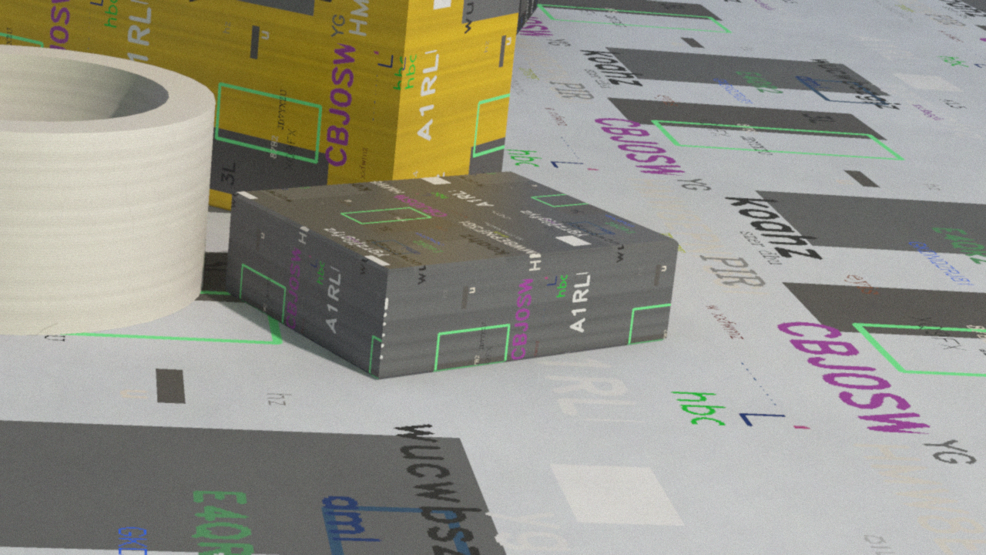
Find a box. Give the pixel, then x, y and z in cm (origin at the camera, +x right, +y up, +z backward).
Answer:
(448, 270), at (-1.0, 0.2, -51.9)

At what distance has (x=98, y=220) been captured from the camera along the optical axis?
0.521 meters

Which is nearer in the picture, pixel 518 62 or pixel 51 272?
pixel 51 272

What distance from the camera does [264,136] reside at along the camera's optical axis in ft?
2.075

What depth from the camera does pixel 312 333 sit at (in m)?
0.537

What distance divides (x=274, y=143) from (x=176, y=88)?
0.066 metres

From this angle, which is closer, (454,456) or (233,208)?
(454,456)

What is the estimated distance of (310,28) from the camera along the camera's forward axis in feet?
2.027

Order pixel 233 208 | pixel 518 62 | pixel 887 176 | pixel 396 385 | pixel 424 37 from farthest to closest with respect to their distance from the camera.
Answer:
1. pixel 518 62
2. pixel 887 176
3. pixel 424 37
4. pixel 233 208
5. pixel 396 385

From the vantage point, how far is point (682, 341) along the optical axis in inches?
22.40

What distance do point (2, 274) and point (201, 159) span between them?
0.059m

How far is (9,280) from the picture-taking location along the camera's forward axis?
0.517 metres

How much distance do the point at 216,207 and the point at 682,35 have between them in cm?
40.4

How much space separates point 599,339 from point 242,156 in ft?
0.451

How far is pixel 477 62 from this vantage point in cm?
64.1

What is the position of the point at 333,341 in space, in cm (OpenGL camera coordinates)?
(-3.7, -1.5, -53.0)

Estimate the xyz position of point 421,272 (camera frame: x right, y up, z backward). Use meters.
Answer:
(-0.016, 0.001, -0.514)

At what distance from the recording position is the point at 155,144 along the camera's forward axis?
0.527 meters
